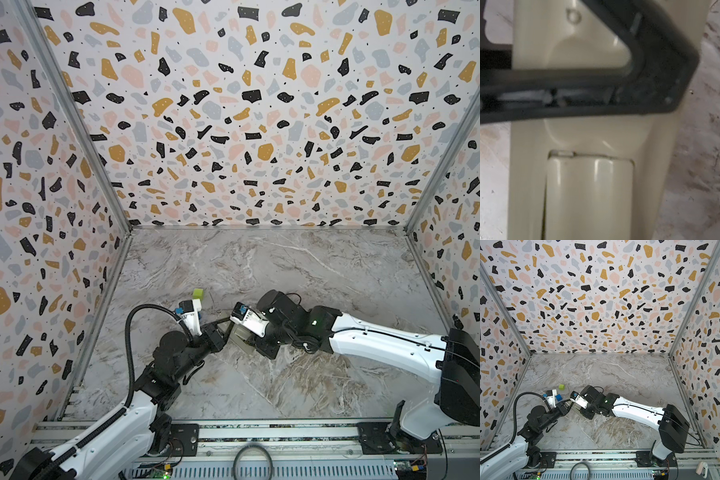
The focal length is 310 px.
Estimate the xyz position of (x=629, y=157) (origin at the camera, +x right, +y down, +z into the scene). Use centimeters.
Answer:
(0.8, 0.9, 8.3)

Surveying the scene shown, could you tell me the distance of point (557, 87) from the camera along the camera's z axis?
0.226ft

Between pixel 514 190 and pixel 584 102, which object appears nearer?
pixel 584 102

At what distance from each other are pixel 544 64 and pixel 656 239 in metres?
0.19

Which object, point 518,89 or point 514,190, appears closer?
point 518,89

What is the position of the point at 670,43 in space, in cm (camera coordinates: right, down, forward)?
(1.5, -1.6, 6.8)

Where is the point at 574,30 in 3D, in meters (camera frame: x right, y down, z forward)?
(-0.006, -0.019, 0.072)

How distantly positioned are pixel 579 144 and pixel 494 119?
0.02 m

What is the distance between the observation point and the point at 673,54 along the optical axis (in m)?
0.07

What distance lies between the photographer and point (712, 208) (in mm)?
235

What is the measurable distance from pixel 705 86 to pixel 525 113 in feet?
0.70

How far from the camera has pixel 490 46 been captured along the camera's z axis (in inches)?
4.04

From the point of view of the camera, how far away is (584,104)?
0.07 metres

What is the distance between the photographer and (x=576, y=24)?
7.2cm

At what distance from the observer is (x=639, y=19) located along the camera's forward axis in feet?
0.21

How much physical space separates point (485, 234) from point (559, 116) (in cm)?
18.6

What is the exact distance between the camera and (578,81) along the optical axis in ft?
0.23

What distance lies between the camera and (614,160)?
0.08 meters
